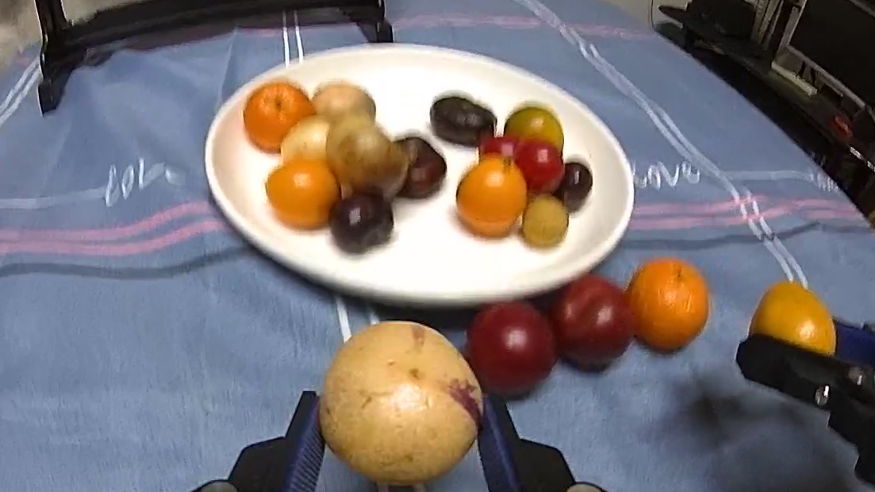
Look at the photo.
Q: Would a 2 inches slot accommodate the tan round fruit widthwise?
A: yes
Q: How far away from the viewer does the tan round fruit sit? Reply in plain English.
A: It's roughly 4.1 inches from the lens.
